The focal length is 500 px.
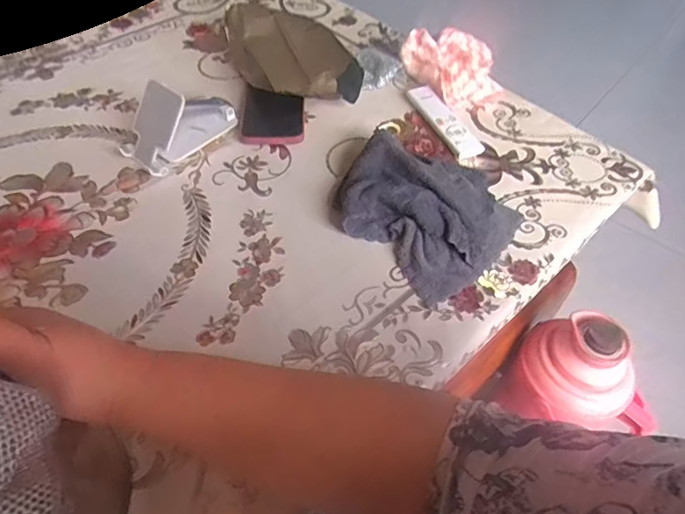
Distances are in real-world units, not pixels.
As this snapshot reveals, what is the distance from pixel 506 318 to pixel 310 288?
0.197m

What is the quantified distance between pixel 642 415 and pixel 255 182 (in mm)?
577

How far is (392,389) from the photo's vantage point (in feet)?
1.092

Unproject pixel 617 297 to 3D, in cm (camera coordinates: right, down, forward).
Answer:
(73.9, 11.0, 133.5)

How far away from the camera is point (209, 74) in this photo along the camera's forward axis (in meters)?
0.711

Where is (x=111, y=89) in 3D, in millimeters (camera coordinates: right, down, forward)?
(-317, -230, 681)

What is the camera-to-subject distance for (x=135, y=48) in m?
0.742

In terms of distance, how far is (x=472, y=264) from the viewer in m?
0.502

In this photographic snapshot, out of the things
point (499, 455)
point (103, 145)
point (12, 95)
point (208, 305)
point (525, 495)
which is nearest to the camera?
point (525, 495)

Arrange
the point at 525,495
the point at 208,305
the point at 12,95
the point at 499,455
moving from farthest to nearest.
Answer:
the point at 12,95
the point at 208,305
the point at 499,455
the point at 525,495

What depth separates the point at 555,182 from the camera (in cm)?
59.8

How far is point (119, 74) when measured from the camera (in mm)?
699

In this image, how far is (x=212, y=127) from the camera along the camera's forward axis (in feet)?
2.027

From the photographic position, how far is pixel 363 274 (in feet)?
1.658

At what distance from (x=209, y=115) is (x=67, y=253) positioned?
0.236 meters

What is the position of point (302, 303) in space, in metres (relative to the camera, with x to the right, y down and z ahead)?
(-0.039, 0.044, 0.476)

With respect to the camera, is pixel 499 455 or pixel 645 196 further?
pixel 645 196

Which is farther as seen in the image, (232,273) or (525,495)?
(232,273)

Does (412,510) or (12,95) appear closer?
(412,510)

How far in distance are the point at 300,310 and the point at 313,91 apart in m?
0.289

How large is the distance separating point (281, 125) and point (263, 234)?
0.181 m

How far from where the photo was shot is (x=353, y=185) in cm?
53.7

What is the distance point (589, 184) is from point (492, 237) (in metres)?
0.171
